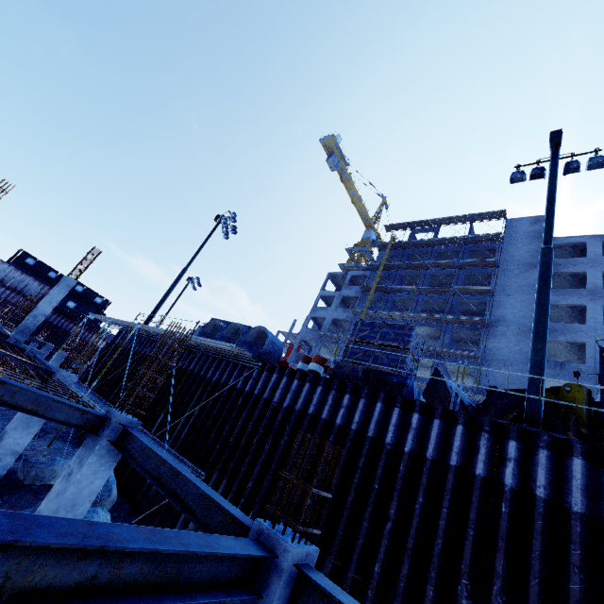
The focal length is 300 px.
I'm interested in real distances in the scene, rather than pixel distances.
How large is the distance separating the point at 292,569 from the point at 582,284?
137 feet

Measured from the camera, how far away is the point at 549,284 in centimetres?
851

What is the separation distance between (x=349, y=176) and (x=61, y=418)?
2473 inches

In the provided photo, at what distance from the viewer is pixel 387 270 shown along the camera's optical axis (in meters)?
43.4

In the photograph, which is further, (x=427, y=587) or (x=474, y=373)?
(x=474, y=373)

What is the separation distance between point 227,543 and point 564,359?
3909cm

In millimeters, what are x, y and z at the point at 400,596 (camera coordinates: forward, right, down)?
(5816, 1899, 5680)

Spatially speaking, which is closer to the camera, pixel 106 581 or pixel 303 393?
pixel 106 581

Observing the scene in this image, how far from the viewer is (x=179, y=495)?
4.71 meters

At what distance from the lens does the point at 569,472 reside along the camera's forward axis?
565 centimetres

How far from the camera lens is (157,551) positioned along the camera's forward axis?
7.27ft

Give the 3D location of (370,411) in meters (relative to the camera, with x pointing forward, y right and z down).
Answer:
(8.38, 1.90, 3.05)

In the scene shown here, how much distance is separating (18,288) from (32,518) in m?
47.1

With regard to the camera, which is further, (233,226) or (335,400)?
(233,226)

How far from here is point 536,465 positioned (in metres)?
5.93

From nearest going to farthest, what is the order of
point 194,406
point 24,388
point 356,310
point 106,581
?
point 106,581 → point 24,388 → point 194,406 → point 356,310

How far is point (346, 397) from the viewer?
8.84 meters

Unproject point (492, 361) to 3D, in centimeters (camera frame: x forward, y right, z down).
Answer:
(2955, 1861, 586)

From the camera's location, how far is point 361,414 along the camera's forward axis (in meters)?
8.36

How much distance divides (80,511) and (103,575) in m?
5.45

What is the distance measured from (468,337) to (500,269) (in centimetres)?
869

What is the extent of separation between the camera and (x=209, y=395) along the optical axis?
12.1 m

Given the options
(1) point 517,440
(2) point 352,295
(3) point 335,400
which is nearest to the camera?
(1) point 517,440
